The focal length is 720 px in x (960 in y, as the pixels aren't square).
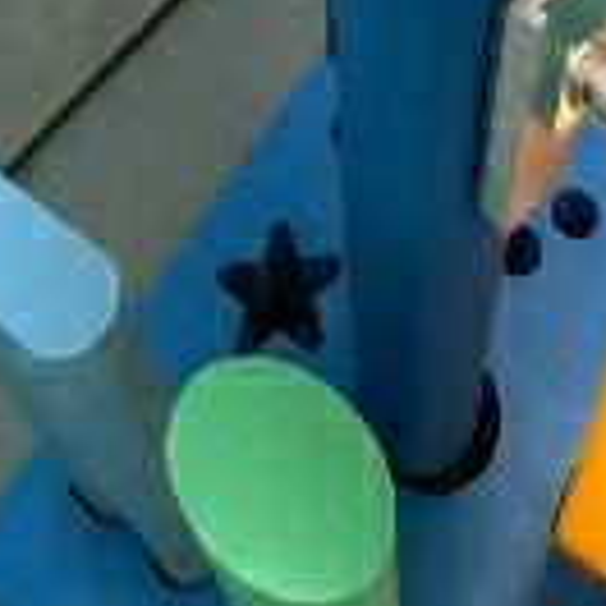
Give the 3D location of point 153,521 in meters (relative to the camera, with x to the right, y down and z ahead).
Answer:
(-0.038, 0.042, 0.193)

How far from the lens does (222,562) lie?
0.12m

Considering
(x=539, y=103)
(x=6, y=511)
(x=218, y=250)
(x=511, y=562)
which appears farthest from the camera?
(x=218, y=250)

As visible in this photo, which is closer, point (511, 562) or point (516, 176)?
point (516, 176)

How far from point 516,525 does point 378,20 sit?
0.452ft

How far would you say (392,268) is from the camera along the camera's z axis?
0.17 metres

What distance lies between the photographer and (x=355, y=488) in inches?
4.79

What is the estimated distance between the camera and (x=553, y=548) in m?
0.21

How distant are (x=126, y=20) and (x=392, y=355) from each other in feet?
0.86

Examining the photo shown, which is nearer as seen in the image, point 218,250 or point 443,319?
point 443,319

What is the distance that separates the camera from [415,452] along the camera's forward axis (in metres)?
0.23

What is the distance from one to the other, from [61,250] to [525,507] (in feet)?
0.48

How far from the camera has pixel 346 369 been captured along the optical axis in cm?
24.6

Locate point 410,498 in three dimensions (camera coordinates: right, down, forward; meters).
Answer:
(0.034, 0.045, 0.225)

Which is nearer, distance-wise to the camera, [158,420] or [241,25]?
[158,420]

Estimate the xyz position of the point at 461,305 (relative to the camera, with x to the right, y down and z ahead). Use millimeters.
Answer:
(40, 0, 179)

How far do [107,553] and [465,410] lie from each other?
115 millimetres

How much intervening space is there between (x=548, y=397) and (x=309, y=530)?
0.14 meters

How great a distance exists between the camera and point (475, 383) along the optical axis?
21.6 centimetres

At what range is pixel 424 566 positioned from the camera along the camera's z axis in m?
0.22

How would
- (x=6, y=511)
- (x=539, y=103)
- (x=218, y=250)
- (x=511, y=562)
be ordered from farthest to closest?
(x=218, y=250), (x=6, y=511), (x=511, y=562), (x=539, y=103)

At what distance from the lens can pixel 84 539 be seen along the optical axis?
234mm

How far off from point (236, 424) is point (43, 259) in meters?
0.05
